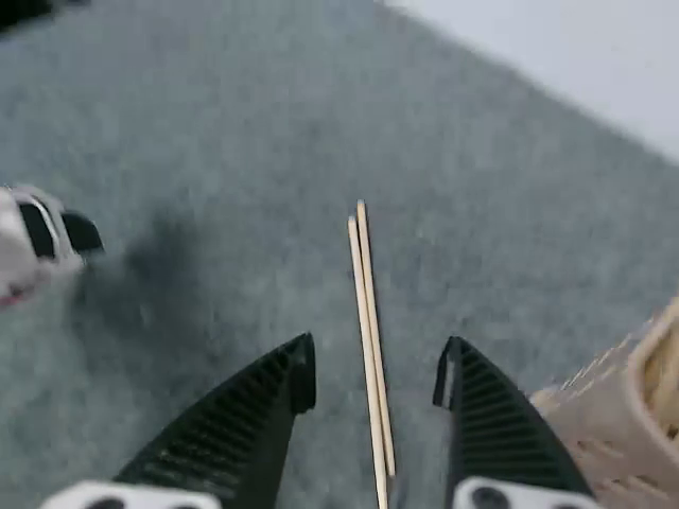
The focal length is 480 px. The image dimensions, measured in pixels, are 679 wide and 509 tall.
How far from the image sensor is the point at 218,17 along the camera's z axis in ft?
1.51

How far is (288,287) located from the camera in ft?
1.06

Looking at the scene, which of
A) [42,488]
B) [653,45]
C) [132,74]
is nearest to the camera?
[42,488]

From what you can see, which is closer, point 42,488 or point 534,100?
point 42,488

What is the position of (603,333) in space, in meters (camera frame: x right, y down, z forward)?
(0.169, 0.053, 0.304)

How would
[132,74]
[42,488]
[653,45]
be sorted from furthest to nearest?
[132,74] > [653,45] > [42,488]

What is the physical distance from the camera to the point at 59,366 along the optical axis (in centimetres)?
30.2

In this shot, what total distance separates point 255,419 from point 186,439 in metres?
0.01

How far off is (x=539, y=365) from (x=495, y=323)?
34 millimetres

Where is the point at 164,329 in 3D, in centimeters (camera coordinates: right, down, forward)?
(-10.9, 5.2, 31.0)

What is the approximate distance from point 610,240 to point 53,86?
466mm

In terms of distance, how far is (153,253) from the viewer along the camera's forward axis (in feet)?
1.11

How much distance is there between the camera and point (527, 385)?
0.29m

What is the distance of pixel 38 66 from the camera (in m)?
0.44

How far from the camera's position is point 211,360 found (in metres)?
0.30

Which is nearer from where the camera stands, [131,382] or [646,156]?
[131,382]

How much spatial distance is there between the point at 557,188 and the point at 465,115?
0.308 feet

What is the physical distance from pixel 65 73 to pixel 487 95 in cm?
36.9

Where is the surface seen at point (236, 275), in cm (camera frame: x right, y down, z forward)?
(-6.7, 1.8, 32.7)

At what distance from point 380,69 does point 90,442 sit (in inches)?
13.89

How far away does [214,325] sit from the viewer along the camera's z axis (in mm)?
311

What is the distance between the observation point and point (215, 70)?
427 millimetres
